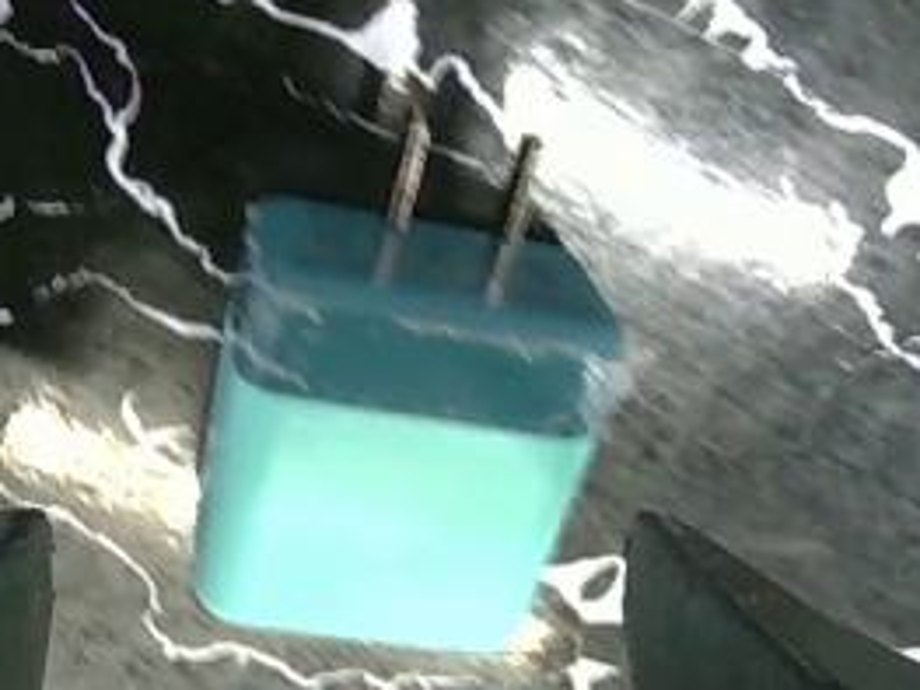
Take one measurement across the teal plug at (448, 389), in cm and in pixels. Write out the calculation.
Actual span ~ 4.2 cm
Edge pixels: (225, 350), (603, 417)
Apparent span = sqrt((603 - 225)**2 + (417 - 350)**2) = 384 px
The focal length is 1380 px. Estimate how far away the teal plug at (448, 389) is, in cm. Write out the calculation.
Depth = focal length * actual span / apparent span = 1380 * 4.2 / 384 = 15.1 cm
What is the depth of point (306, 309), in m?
0.143
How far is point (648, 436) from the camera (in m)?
0.183
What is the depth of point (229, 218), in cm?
16.4
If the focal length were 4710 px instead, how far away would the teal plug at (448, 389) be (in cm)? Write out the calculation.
Depth = focal length * actual span / apparent span = 4710 * 4.2 / 384 = 51.5 cm
